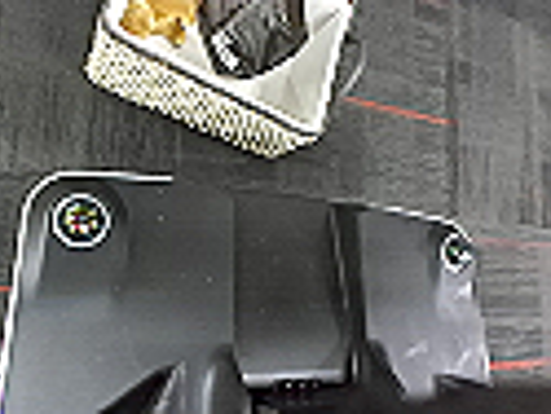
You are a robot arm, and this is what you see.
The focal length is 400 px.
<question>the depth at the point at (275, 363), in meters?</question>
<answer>0.485</answer>
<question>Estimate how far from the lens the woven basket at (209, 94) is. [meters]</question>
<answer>0.618</answer>
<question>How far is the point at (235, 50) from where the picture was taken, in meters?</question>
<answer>0.696</answer>
